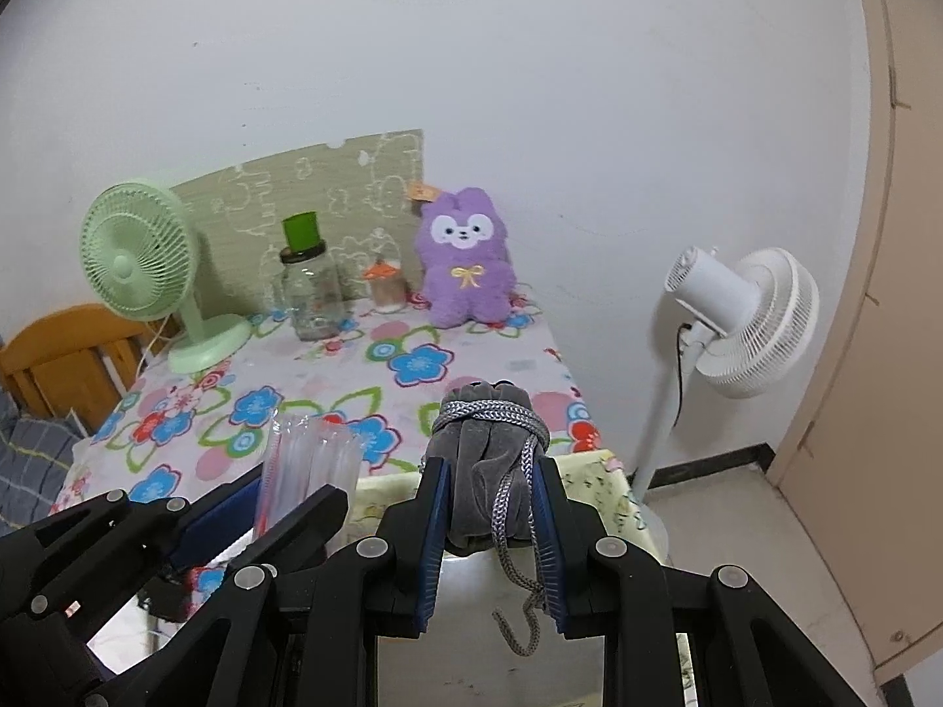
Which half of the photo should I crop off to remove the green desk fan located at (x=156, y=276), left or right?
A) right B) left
B) left
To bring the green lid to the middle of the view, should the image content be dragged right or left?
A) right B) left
A) right
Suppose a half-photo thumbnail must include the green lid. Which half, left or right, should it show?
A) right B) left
B) left
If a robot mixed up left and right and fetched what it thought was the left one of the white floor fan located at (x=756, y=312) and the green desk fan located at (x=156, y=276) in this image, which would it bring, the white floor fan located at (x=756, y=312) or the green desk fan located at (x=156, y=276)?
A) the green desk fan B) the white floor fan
B) the white floor fan
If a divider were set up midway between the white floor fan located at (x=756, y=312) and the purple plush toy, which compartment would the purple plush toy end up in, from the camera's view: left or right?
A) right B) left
B) left
